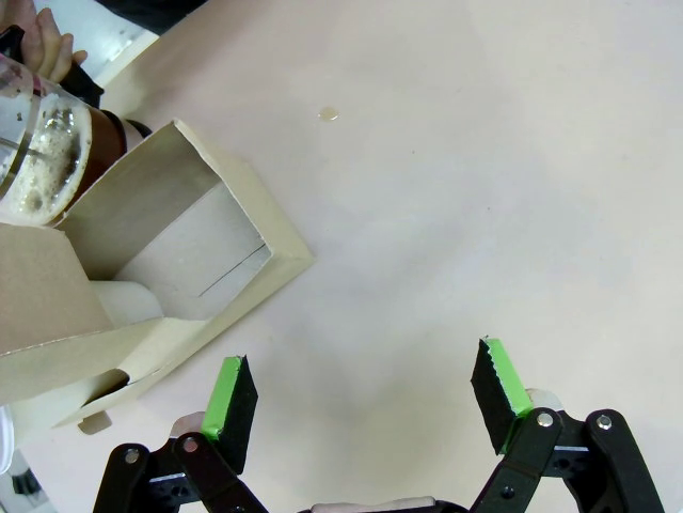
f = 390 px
Seen from the camera, the brown cardboard carrier at (176, 268) lies at a depth of 26.1 centimeters.
Straight-line distance, the brown cardboard carrier at (176, 268) to the surface at (531, 155): 25.8 centimeters.
The surface at (469, 104) is at a depth of 23.7 centimeters.
Measured in 3D, the distance from the surface at (443, 391) to the surface at (303, 134) is 19.2 centimeters.
The photo places the surface at (591, 111) at a depth of 22.3 centimeters.
From the lens, the surface at (303, 134) is about 25.3 centimeters away.
The Euclidean distance from the surface at (591, 111) to the surface at (469, 104) measures 9.5 centimeters.
Looking through the camera, the surface at (328, 43) is about 25.4 centimeters away.
